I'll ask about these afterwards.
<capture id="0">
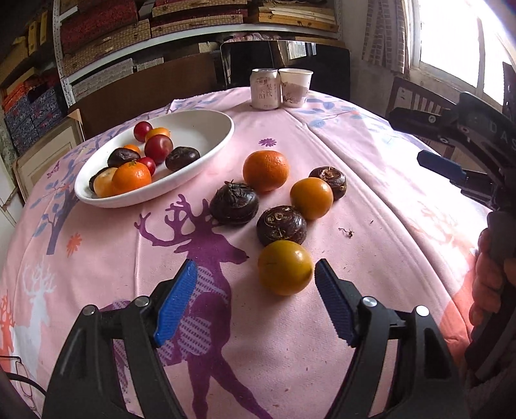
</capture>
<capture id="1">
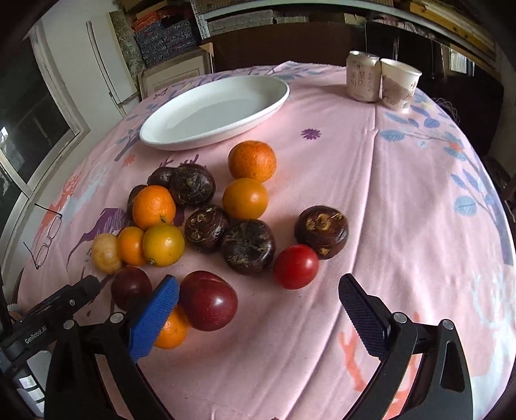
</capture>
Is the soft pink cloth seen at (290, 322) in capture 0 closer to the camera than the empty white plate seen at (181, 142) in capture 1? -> Yep.
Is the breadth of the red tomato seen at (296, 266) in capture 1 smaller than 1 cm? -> Nope.
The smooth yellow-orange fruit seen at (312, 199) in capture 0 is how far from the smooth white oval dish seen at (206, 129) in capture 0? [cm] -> 23.1
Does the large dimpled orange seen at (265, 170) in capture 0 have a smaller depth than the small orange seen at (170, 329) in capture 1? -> Nope.
